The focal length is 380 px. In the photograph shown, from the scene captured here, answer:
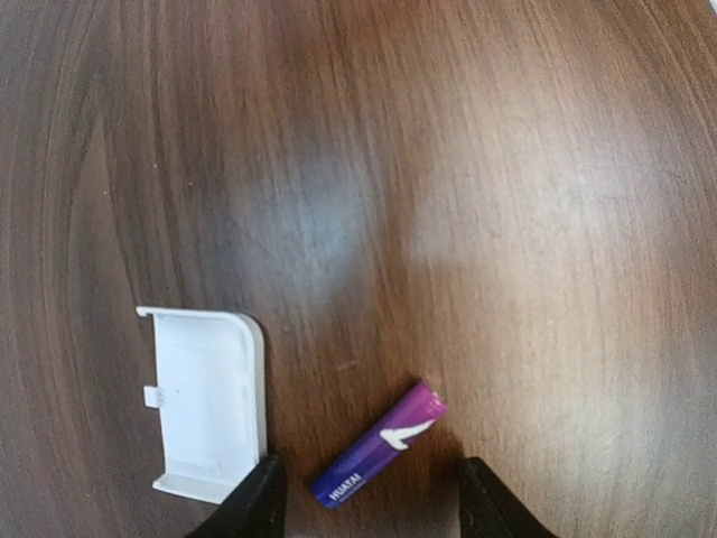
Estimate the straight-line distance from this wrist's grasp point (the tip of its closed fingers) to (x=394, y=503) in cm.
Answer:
1.4

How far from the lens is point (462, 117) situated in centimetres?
9.8

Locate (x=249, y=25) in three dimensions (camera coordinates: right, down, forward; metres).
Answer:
(-0.040, -0.085, 0.102)

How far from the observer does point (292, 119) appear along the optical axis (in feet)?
0.329

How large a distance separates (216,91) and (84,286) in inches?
3.07

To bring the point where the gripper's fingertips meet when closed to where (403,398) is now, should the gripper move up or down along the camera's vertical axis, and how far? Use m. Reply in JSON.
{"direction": "up", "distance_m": 0.022}

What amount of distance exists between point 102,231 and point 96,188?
16 mm

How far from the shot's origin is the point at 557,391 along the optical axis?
95 mm

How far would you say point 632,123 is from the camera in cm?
9.6

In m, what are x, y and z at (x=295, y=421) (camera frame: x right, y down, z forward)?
(-0.020, 0.039, 0.099)

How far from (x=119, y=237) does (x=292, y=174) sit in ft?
0.200

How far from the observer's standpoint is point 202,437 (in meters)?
0.096

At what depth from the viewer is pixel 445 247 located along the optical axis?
98mm

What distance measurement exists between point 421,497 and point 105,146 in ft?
0.501

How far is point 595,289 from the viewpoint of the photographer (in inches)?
3.77

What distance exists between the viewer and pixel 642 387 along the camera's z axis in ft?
0.309

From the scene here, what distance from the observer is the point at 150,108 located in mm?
103

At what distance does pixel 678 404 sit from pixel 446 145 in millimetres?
115

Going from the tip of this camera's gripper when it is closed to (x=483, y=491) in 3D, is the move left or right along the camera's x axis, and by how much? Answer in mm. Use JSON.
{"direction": "right", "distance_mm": 25}

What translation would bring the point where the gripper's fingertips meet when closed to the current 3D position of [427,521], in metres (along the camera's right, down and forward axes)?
(0.017, 0.019, 0.003)

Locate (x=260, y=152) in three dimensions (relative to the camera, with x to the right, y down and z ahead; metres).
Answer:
(-0.031, -0.036, 0.100)

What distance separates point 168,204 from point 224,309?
3.7cm
